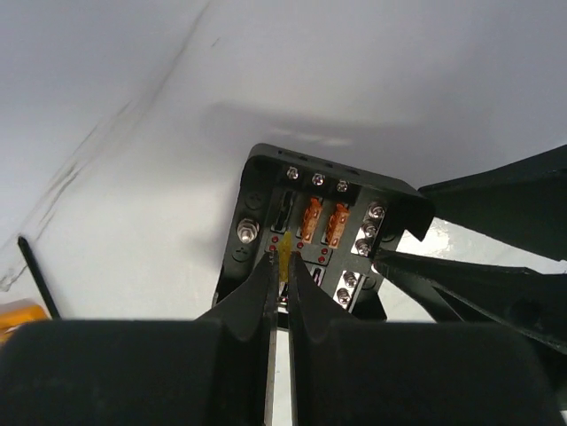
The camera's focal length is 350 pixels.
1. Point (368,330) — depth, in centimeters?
3.4 centimeters
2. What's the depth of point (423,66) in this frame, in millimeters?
163 millimeters
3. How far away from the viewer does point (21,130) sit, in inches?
6.7 inches
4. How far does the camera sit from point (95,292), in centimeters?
20.6 centimeters
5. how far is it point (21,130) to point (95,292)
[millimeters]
97 millimeters
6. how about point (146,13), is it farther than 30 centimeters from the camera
no
